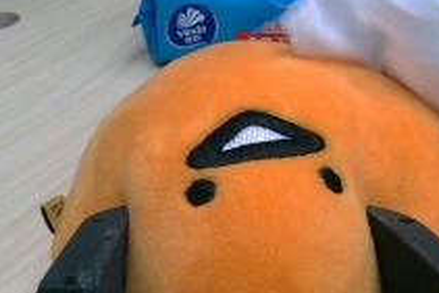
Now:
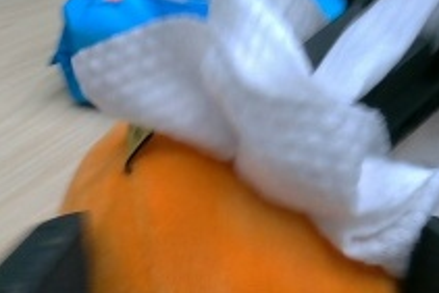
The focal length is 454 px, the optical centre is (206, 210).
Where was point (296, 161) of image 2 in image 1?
moved
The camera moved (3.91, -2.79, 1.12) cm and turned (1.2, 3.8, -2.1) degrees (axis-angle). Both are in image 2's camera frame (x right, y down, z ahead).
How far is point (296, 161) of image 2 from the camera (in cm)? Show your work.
Same point in image 1: it moved, so can't triangulate
Depth ~ 9.2 cm
